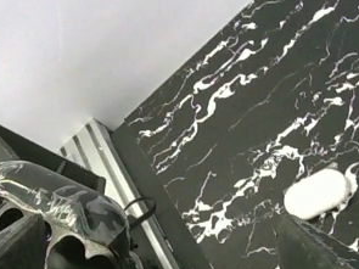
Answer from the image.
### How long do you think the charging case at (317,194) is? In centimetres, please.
7.0cm

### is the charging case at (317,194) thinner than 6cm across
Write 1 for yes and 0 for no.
1

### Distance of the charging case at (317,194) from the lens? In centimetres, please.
48.8cm

